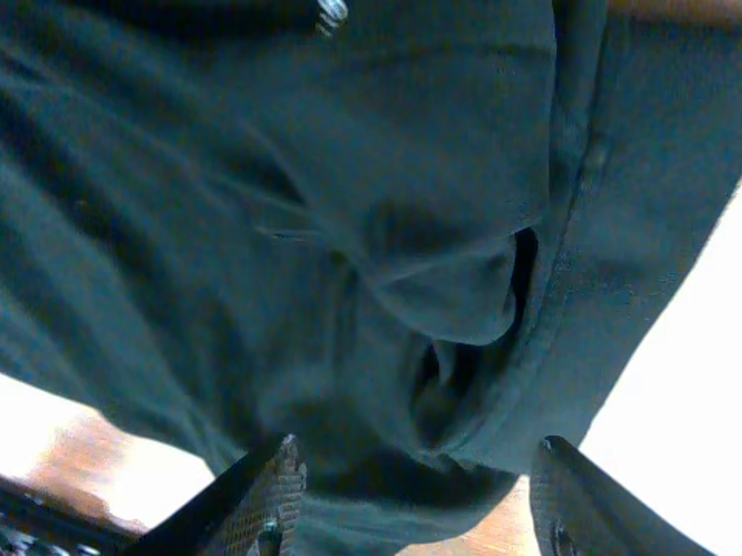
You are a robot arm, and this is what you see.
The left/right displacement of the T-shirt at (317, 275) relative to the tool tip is 5.0 cm left.
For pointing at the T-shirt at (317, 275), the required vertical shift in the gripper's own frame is down.
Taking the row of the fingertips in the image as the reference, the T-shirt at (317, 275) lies above it.
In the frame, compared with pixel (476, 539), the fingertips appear higher.
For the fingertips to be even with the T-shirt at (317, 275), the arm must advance 16.2 cm.
